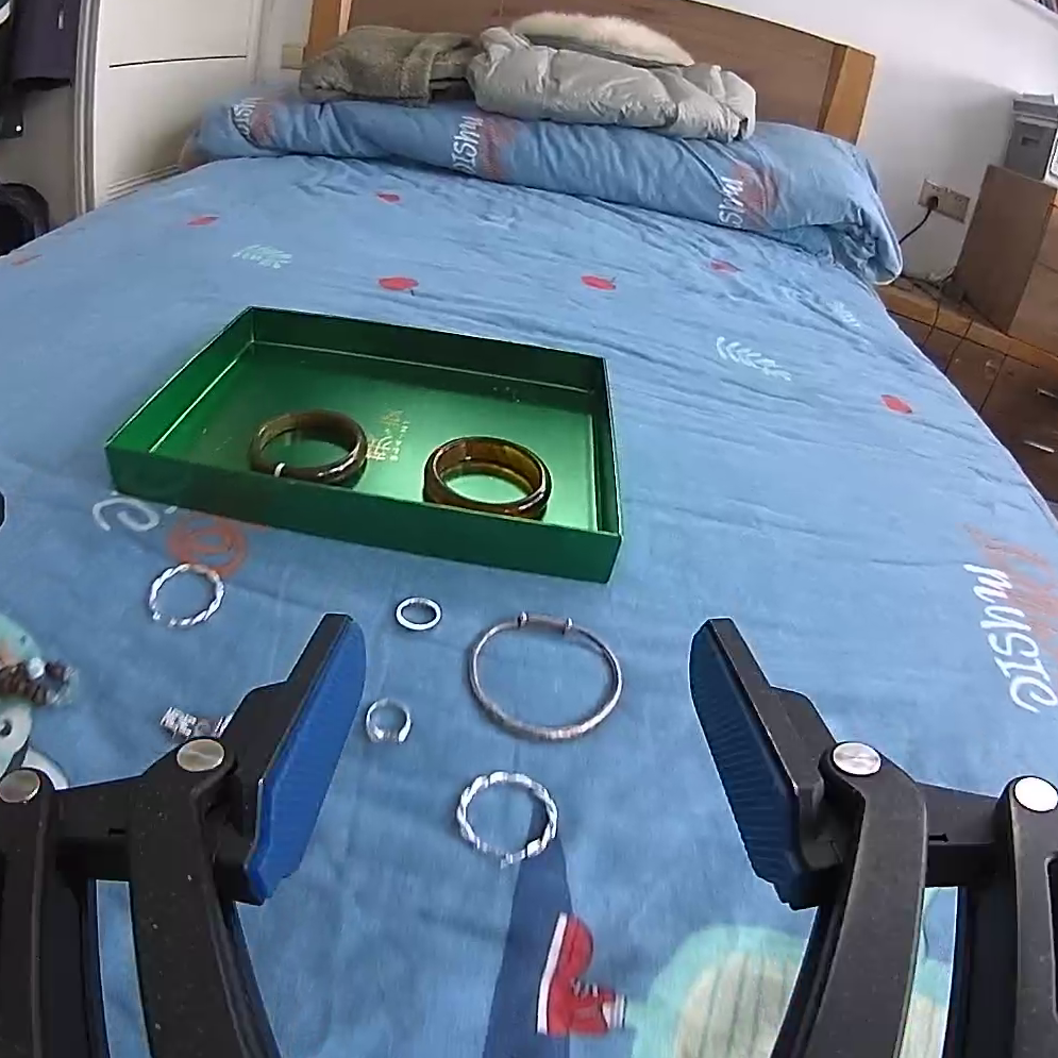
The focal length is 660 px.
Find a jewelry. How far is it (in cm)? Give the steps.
Location: (526, 621)
Edge pixels: (468, 668), (621, 687)
Apparent size = sqrt((621 - 468)^2 + (687 - 668)^2) = 154 px
True size ≈ 7.2 cm
Depth = focal length * true size / apparent size = 660 * 7.2 / 154 = 30.9 cm
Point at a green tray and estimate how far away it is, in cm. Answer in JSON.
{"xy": [420, 390], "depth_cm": 48.7}
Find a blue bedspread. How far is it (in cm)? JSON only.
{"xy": [810, 486], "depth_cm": 47.2}
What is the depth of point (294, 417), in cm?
41.5
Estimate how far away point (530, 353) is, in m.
0.51
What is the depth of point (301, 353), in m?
0.51
